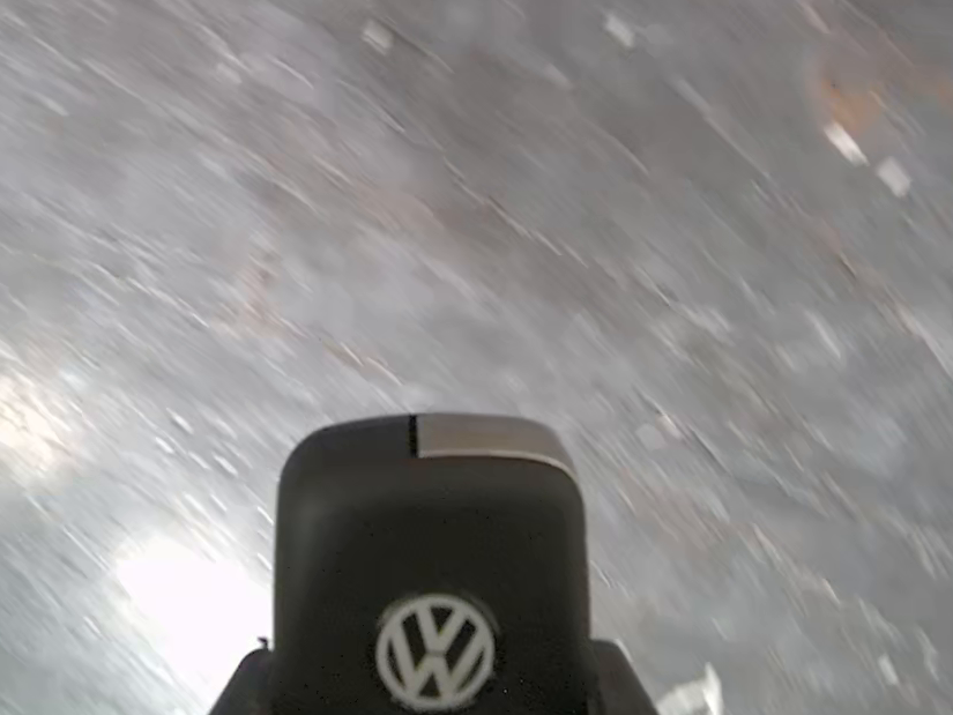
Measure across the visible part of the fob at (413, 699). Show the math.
Physical size: about 3.3 cm
Edge pixels: (273, 699), (586, 699)
Apparent size = 586 - 273 = 313 px
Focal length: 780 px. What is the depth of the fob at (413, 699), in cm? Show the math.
Distance = focal length * physical size / apparent size = 780 * 3.3 / 313 = 8.2 cm
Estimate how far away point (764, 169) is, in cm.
17.7
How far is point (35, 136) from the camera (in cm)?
16.4
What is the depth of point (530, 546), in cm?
8.1
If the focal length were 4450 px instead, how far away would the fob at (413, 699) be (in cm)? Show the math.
Distance = focal length * physical size / apparent size = 4450 * 3.3 / 313 = 46.9 cm
